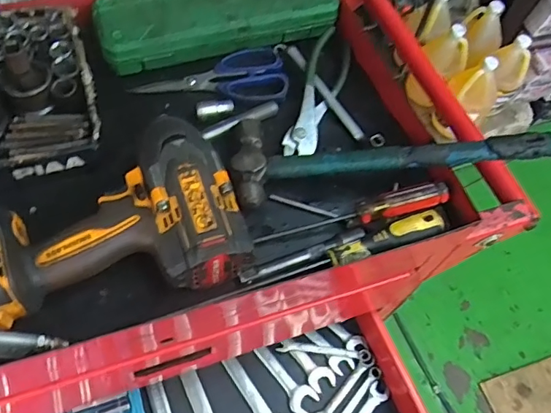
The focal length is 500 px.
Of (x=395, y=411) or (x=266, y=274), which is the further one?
(x=395, y=411)

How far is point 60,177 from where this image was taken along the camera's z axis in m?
0.50

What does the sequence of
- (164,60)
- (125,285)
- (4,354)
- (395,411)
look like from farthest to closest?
(395,411), (164,60), (125,285), (4,354)

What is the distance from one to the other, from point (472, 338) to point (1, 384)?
1.26 metres

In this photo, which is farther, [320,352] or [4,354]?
[320,352]

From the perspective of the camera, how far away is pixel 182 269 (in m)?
0.40

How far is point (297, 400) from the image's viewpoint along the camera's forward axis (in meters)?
0.63

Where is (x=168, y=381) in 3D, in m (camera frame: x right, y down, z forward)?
(-0.134, 0.220, 0.618)

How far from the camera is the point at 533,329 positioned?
1470 mm

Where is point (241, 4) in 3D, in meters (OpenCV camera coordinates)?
(-0.040, -0.234, 0.576)

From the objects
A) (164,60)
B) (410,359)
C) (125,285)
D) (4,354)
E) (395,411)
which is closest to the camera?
(4,354)

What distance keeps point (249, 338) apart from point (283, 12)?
411 millimetres

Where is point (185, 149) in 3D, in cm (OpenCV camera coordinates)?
(-7.9, -5.0, 43.6)

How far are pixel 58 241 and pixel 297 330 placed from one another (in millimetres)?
365

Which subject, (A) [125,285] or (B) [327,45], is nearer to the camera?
(A) [125,285]

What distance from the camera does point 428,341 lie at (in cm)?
144.6

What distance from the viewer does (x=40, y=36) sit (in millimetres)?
543

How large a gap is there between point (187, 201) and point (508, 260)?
4.548ft

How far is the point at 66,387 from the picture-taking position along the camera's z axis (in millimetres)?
580

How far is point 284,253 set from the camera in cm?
46.9

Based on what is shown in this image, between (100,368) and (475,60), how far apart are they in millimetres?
1542

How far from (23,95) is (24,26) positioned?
102 millimetres

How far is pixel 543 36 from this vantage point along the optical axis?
1.61m
